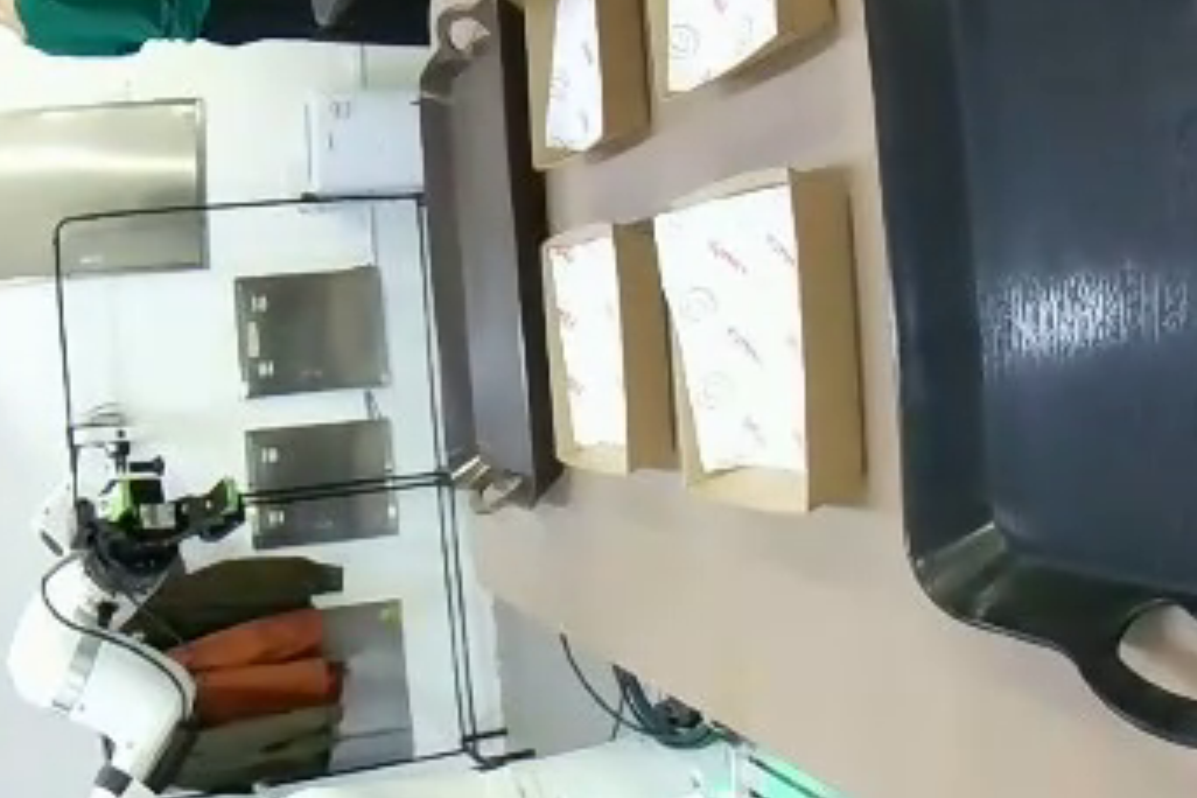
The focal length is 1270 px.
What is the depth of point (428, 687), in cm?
420.5
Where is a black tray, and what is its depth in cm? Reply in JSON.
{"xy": [481, 187], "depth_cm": 97.4}
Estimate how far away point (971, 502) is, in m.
0.439
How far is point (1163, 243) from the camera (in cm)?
34.1
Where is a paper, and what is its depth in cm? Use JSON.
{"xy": [722, 15], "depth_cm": 56.5}
